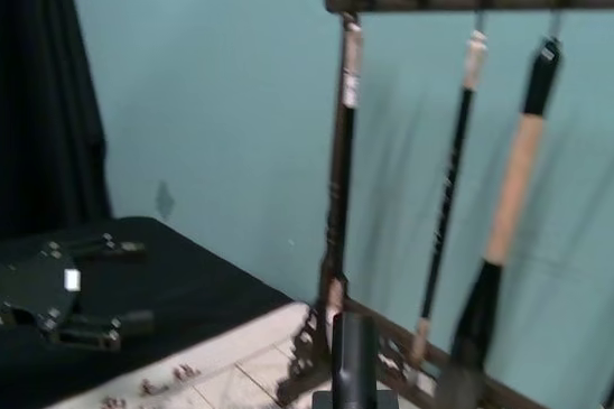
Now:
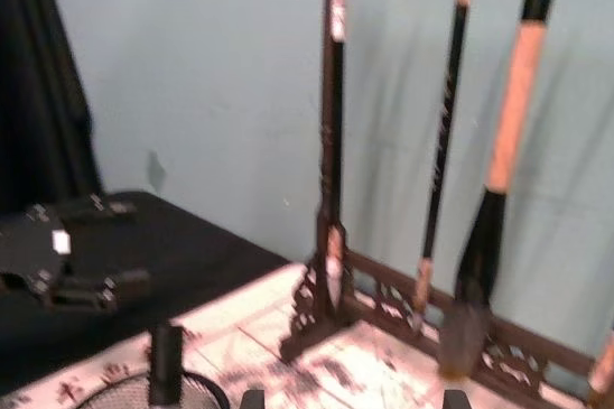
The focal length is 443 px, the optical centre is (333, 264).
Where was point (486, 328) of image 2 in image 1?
[480, 390]
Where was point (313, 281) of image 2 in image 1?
[313, 327]
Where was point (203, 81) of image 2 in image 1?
[218, 121]
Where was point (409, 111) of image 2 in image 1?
[415, 168]
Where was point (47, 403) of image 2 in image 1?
out of view
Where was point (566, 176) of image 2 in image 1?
[562, 242]
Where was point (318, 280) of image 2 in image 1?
[318, 327]
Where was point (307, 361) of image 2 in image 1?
[303, 405]
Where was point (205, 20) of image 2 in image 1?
[224, 66]
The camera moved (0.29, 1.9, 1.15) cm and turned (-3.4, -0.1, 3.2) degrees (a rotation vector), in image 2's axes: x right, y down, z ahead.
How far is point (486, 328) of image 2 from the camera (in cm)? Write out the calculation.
Same point in image 1: (480, 390)
Lens distortion: small
Corrected for the turn = (480, 390) rotated by (3.4, 0.1, -3.2) degrees = (485, 354)
Parallax in y = 354 - 328 = 26 px
Pixels from centre = 354 - 264 = 90 px
Depth = (focal length * move down - pixels from centre * move ahead) / parallax = (443 * 1.9 - 90 * 1.15) / 26 = (841.7 - 103.5) / 26 = 738.2 / 26 = 28.4 cm
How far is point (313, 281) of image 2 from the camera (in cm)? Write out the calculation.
Same point in image 1: (313, 327)
Lens distortion: small
Corrected for the turn = (313, 327) rotated by (3.4, 0.1, -3.2) degrees = (317, 301)
Parallax in y = 301 - 281 = 20 px
Pixels from centre = 301 - 264 = 37 px
Depth = (focal length * move down - pixels from centre * move ahead) / parallax = (443 * 1.9 - 37 * 1.15) / 20 = (841.7 - 42.55) / 20 = 799.15 / 20 = 40.0 cm
